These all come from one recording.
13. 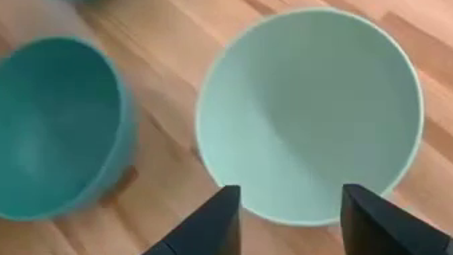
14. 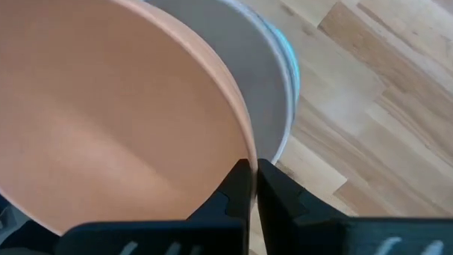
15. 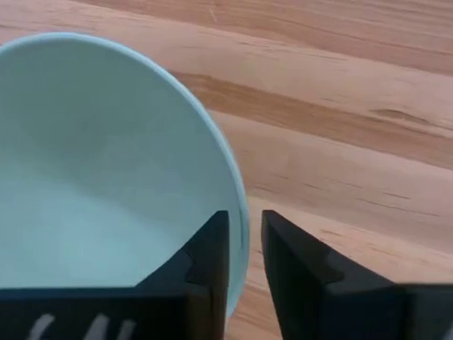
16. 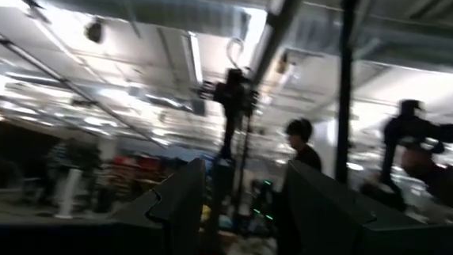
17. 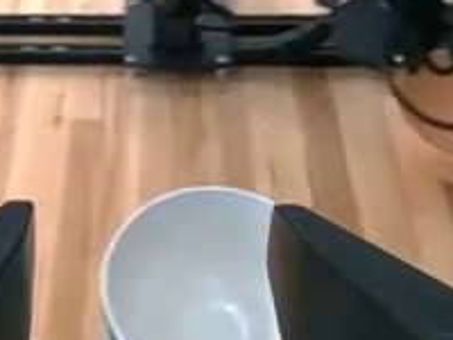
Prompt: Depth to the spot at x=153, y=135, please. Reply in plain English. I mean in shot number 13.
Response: The spot at x=153, y=135 sits 40.6cm from the camera.

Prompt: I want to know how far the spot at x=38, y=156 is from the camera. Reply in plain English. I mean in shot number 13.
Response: The distance between the lens and the spot at x=38, y=156 is 41.0cm.

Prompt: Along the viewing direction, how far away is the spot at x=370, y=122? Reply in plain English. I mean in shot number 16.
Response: Looking through the camera, the spot at x=370, y=122 is about 450.6cm away.

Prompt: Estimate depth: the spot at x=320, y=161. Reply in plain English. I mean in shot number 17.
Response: Looking through the camera, the spot at x=320, y=161 is about 81.0cm away.

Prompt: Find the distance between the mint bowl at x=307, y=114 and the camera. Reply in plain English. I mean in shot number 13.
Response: The depth of the mint bowl at x=307, y=114 is 34.9cm.

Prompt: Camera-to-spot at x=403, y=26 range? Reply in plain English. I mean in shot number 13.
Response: From the lens, the spot at x=403, y=26 is about 36.3cm away.

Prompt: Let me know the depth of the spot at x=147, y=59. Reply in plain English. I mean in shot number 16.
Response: Seen from the camera, the spot at x=147, y=59 lies at a depth of 411.6cm.

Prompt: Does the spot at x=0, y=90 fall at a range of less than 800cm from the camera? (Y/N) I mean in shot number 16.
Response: Y.

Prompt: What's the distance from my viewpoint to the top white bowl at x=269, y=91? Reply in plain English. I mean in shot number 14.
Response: The distance from the camera to the top white bowl at x=269, y=91 is 15.7cm.

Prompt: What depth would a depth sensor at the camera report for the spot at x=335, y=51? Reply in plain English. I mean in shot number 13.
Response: The camera is separated from the spot at x=335, y=51 by 32.1cm.

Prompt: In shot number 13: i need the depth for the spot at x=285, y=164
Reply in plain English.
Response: The camera is separated from the spot at x=285, y=164 by 33.8cm.

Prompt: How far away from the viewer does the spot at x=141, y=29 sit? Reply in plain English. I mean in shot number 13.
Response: Judging by eye, the spot at x=141, y=29 is 44.0cm from the camera.

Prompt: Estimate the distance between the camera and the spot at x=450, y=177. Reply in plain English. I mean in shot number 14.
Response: The spot at x=450, y=177 appears at a camera distance of 31.7cm.

